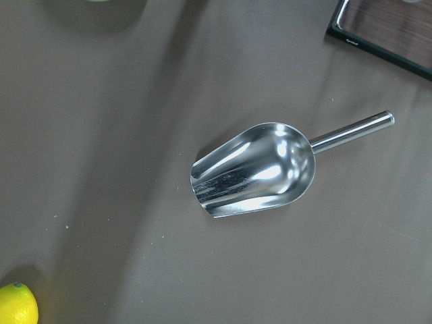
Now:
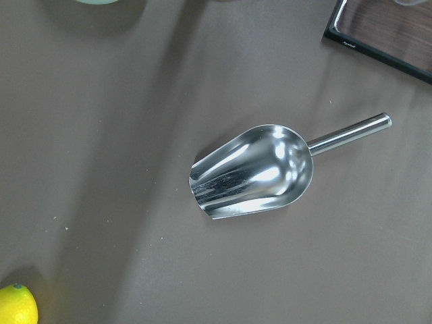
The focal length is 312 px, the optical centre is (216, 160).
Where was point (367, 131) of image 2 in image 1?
[370, 129]
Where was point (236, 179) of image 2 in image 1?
[237, 177]
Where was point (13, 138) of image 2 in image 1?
[13, 136]
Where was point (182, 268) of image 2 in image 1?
[183, 267]
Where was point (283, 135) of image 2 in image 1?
[285, 133]
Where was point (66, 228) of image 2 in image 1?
[66, 227]
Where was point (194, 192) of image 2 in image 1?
[195, 191]
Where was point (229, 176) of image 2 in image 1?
[230, 174]
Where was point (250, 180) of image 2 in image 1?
[252, 178]
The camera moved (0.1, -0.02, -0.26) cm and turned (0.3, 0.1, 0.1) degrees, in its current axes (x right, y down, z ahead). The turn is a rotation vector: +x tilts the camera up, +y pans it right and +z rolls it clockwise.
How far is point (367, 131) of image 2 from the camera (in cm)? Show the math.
Match in image 1: (370, 129)
Lens distortion: small
Corrected for the turn = (370, 129) rotated by (-0.3, -0.1, -0.1) degrees = (369, 130)
Shift in x = 369 − 367 = 2 px, too small to triangulate
Estimated depth ≈ 35.1 cm
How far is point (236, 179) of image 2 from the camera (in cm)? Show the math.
Match in image 1: (237, 177)
Lens distortion: small
Corrected for the turn = (237, 177) rotated by (-0.3, -0.1, -0.1) degrees = (236, 179)
Shift in x = 236 − 236 = 0 px, too small to triangulate
Estimated depth ≈ 37.2 cm
